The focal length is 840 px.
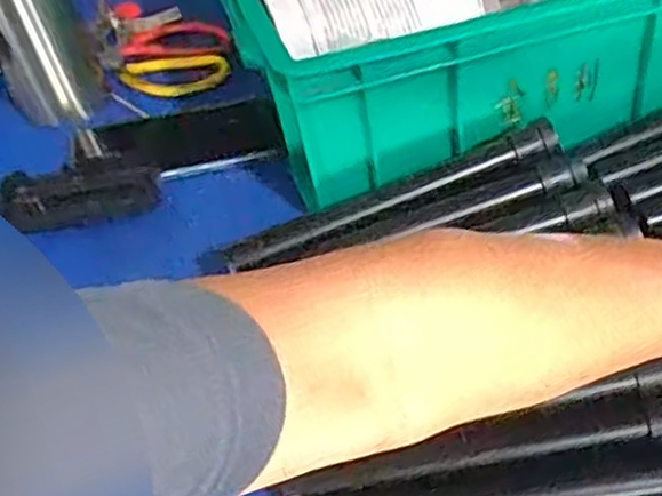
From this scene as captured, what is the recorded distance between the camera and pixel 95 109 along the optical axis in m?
0.755

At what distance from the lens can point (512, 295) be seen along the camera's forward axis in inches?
12.67

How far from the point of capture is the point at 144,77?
78.2cm

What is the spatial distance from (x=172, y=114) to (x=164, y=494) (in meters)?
0.531

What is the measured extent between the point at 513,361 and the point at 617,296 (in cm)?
5.6

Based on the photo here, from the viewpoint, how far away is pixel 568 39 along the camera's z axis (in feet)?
1.900

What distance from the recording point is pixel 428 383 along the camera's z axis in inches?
12.48

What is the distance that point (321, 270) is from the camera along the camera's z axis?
0.307 m

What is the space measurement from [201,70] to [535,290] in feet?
1.718

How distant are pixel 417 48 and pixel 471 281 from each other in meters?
0.274

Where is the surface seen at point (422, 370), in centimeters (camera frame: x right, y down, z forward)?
(3.5, 4.6, 31.4)

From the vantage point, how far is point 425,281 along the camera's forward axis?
0.308 m

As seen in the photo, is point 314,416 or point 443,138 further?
point 443,138

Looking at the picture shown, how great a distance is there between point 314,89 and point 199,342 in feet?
1.026

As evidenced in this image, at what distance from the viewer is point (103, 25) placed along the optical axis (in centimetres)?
84.0

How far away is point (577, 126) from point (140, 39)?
40.5 cm

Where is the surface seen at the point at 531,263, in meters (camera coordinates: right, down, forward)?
(0.080, 0.006, 0.328)

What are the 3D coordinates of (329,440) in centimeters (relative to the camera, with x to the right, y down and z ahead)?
(0.0, 6.7, 29.7)

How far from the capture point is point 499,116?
0.617 m
